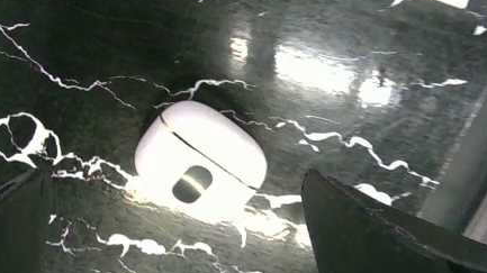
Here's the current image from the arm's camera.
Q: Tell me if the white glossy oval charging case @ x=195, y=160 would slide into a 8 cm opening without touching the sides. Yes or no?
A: yes
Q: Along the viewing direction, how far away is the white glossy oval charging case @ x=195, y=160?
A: 7.2 in
